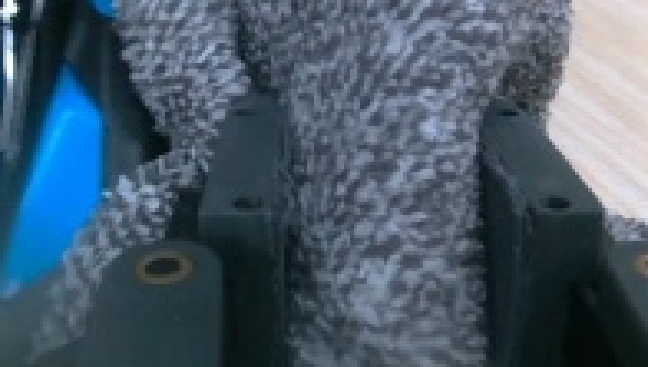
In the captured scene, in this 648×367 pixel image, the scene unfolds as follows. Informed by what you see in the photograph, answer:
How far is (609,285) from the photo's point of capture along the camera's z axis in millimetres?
64

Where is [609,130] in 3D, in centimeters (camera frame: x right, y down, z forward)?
(5.4, -1.0, 13.8)

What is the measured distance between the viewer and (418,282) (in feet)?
0.216

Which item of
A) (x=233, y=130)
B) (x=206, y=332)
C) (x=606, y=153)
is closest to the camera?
(x=206, y=332)

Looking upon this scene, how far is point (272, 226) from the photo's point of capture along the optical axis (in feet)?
0.214

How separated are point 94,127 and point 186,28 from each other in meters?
0.023

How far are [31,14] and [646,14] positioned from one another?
118 mm

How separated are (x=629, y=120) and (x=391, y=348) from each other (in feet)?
0.310

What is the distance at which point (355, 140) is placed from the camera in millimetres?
71

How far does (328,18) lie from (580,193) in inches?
1.26

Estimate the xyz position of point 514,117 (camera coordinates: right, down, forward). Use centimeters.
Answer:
(2.1, -0.7, 8.0)

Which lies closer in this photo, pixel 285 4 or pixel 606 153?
pixel 285 4

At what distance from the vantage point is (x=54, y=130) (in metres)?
0.104

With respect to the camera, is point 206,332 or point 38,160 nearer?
point 206,332

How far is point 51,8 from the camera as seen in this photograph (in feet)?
0.357

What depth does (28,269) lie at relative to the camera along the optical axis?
0.096 meters

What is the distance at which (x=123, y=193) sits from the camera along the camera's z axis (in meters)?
0.086

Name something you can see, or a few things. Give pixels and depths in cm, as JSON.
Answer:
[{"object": "folded grey terry cloth", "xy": [385, 11], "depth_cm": 7.4}]
